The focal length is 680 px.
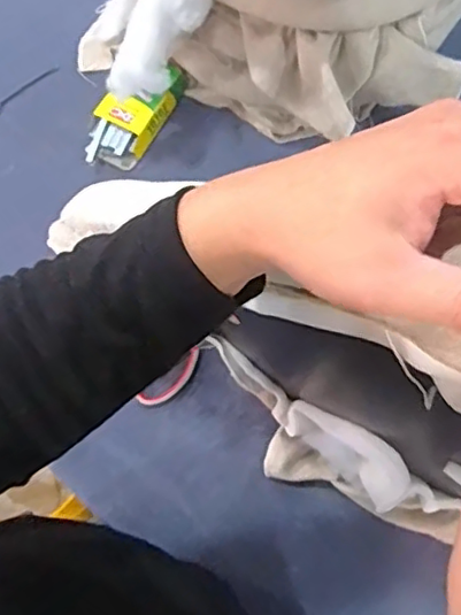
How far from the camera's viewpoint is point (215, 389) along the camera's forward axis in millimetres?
820

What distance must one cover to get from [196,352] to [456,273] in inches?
23.46

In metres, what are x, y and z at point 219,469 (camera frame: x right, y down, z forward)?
(-0.008, 0.176, 0.785)

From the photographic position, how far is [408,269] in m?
0.237

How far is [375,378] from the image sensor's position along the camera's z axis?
767 millimetres

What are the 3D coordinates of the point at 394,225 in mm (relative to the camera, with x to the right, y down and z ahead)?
(61, -31, 243)

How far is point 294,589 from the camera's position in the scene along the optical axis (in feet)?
2.436

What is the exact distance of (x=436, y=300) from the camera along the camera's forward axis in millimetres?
233

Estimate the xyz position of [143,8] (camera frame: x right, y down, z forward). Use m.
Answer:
(-0.097, -0.340, 0.751)

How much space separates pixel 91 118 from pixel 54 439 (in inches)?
24.84

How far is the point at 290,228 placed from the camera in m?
0.266

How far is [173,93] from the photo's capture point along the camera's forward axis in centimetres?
92.8

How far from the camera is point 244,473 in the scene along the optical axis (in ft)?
2.550

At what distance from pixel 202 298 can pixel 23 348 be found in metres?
0.093

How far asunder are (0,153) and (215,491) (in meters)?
0.540

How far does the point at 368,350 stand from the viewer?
77.2 cm

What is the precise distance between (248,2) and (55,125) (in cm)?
34.2
